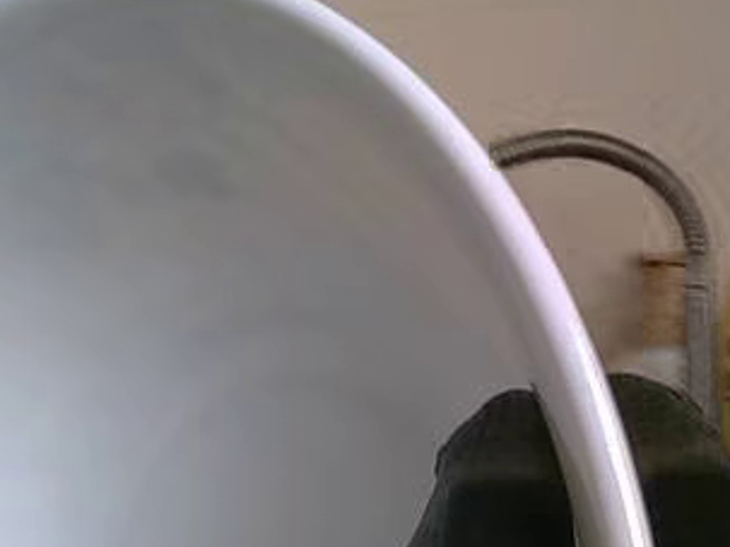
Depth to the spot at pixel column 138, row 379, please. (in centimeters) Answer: It's about 14.0 cm away.
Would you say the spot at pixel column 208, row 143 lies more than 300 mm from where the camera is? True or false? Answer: False.
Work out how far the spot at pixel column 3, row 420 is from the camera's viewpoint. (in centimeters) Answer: 14.7 cm or so.
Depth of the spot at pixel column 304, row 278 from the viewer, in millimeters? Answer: 122 mm, roughly.
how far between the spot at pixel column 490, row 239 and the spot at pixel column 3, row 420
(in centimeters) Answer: 10.1 cm or so.
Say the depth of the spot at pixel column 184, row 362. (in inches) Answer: Roughly 5.4 in from the viewpoint.
